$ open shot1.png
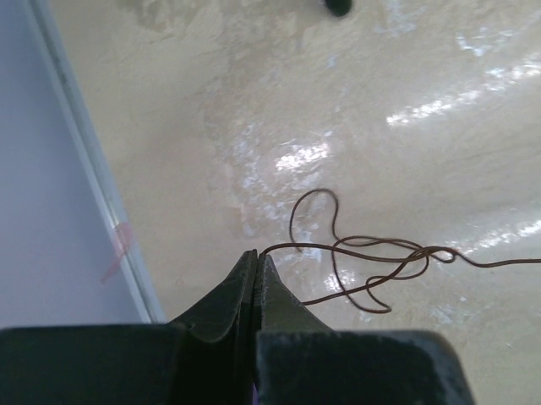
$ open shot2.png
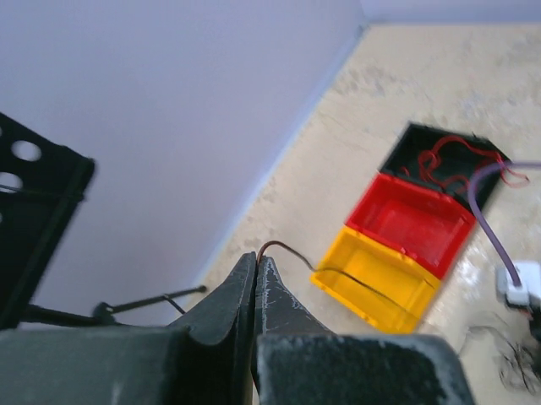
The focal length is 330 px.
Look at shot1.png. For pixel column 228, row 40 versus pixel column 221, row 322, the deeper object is pixel column 228, row 40.
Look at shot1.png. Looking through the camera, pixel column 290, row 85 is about 25 cm away.
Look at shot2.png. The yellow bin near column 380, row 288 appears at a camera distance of 60 cm.
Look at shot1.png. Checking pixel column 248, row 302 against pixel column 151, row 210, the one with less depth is pixel column 248, row 302.
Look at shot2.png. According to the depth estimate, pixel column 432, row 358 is 3 cm from the camera.
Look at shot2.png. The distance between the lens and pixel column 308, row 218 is 75 cm.
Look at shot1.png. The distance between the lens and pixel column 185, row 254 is 29 cm.
